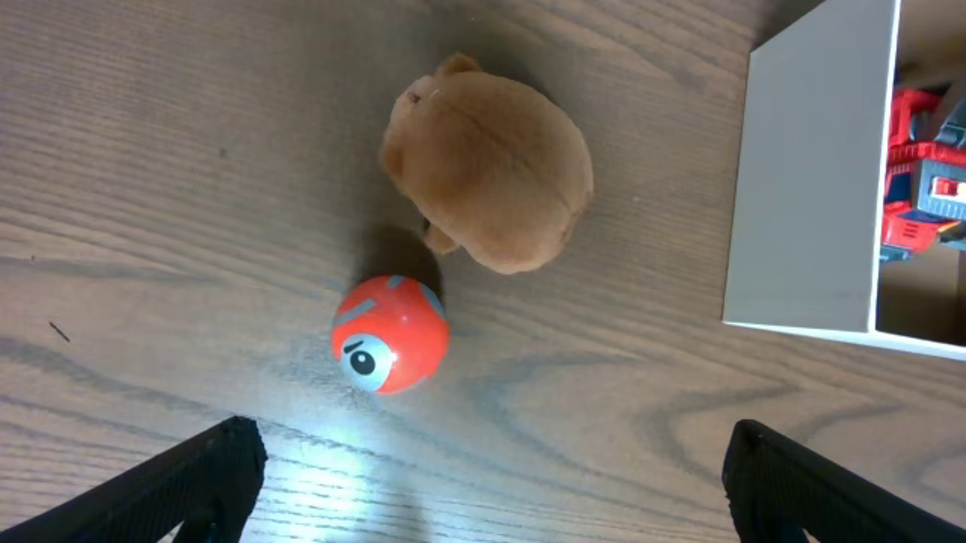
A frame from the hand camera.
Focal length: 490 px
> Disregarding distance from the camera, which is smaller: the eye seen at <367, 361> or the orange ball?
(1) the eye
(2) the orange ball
1
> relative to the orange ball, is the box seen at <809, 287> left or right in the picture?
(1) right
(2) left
1
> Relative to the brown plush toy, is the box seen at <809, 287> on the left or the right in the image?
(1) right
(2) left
1
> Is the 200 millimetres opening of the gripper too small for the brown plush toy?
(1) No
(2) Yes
1
